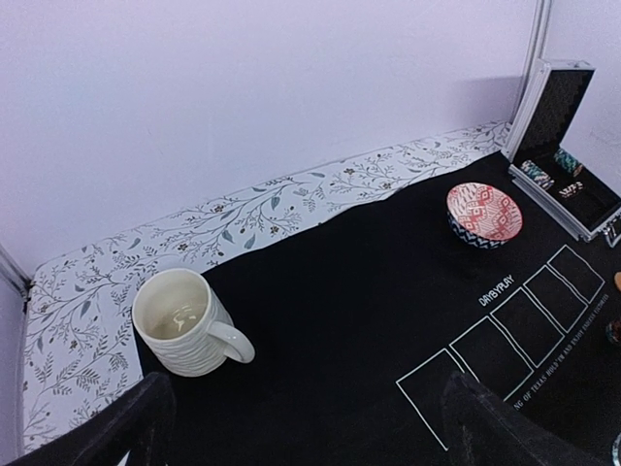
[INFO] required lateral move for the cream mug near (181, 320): Left.
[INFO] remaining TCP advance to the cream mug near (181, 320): 22.0cm.
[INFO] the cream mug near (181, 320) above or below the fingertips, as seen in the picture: Above.
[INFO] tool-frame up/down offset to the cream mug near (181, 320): Down 16.9cm.
